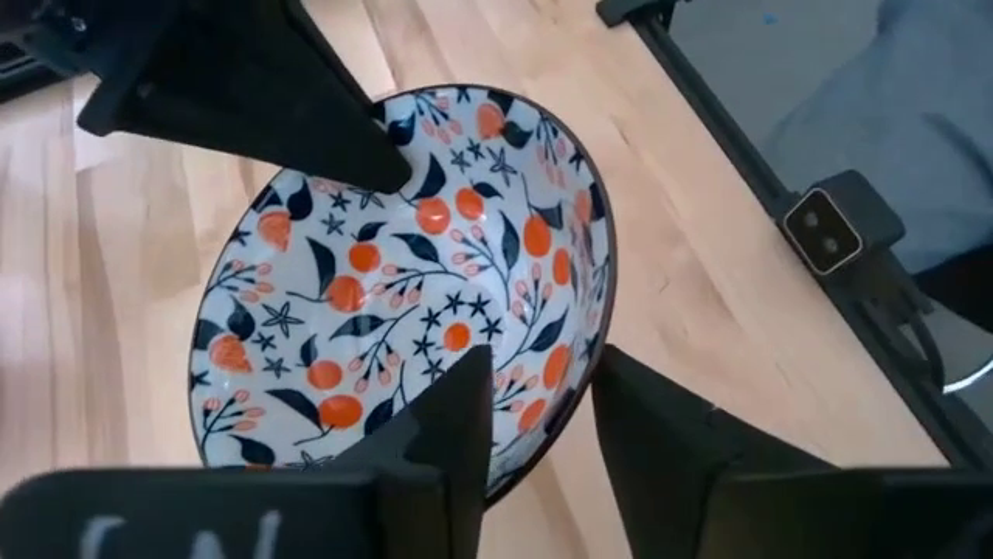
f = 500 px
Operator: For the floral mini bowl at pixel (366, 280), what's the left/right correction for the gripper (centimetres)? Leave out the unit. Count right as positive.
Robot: -5.5
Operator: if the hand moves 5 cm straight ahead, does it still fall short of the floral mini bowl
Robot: Yes
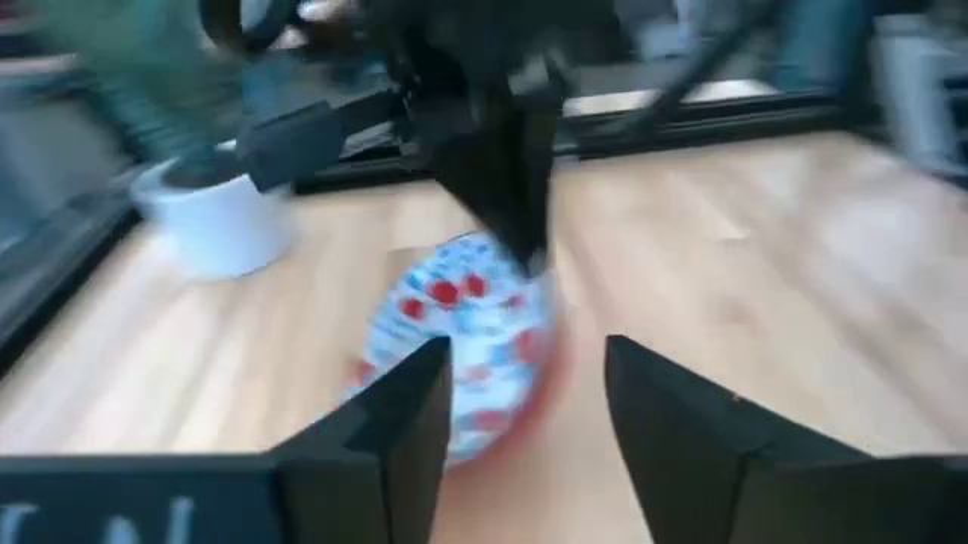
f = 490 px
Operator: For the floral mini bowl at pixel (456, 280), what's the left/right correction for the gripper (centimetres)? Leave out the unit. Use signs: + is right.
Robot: -2.4
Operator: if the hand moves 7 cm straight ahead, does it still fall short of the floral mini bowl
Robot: Yes
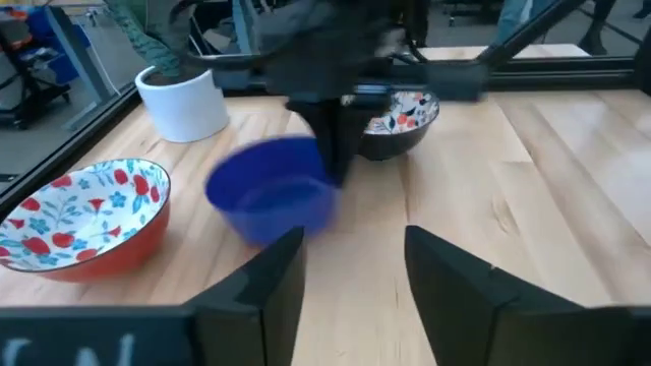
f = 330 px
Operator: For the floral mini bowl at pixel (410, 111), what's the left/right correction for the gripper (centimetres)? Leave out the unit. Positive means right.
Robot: 8.2
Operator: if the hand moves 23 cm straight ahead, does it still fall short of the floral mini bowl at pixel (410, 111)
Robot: Yes
